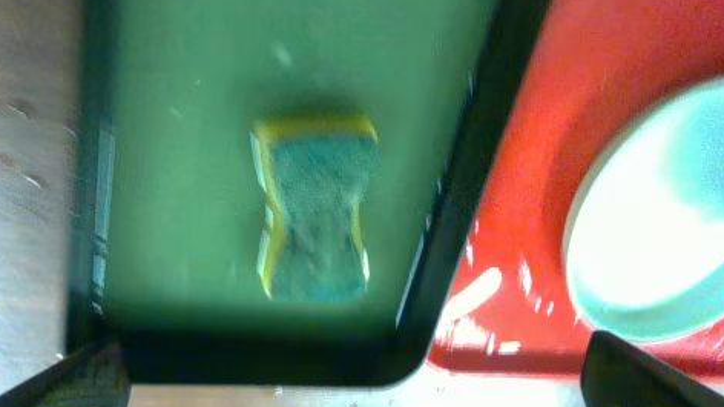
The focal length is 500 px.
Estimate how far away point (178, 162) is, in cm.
24.3
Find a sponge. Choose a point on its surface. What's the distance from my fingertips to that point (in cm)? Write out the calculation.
Where the fingertips would meet: at (353, 361), depth ≈ 9.5 cm
Sponge: at (315, 152), depth ≈ 23.1 cm
Forward = object depth - fingertip depth = 23.1 - 9.5 = 13.6 cm
Right of the fingertips ≈ -1.9 cm
Down from the fingertips ≈ -4.9 cm
Distance = √(forward² + right² + down²) = √(13.6² + (-1.9)² + (-4.9)²) = 14.6 cm
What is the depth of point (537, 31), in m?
0.226
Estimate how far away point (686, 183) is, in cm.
32.3
